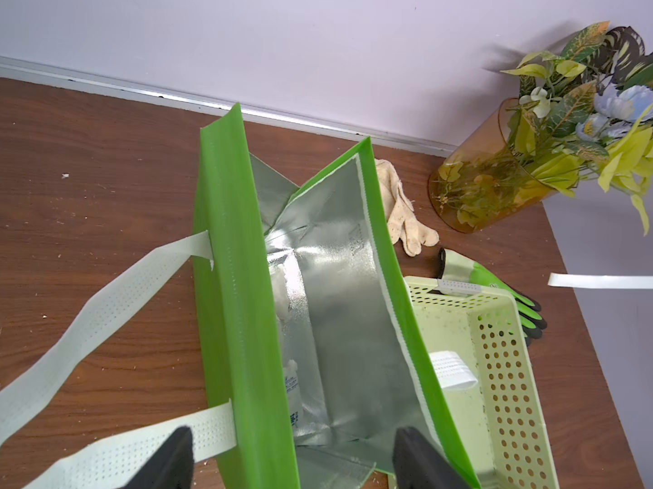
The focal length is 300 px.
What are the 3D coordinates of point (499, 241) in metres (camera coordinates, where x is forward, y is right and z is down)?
(0.684, 0.354, -0.004)

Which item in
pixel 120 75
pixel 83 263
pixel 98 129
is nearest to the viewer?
pixel 83 263

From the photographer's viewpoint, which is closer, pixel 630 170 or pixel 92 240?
pixel 92 240

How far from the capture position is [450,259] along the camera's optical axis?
1.877 ft

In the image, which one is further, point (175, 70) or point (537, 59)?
point (537, 59)

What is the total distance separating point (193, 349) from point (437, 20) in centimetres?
54.8

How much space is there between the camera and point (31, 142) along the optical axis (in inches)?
14.54

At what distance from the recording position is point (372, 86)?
0.56m

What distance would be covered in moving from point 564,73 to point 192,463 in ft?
2.00

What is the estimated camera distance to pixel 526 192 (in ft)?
1.75

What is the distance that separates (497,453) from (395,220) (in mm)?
370

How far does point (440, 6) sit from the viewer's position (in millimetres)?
459

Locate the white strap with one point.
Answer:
[66,356]

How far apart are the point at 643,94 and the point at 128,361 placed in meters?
0.68

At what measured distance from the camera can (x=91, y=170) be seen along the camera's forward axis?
1.275 feet

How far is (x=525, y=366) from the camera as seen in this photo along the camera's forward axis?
1.569 feet

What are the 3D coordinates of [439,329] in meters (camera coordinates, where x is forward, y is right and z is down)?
(0.533, 0.185, 0.135)

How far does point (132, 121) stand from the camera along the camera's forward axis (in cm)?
44.0

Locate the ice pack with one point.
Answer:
(292,390)
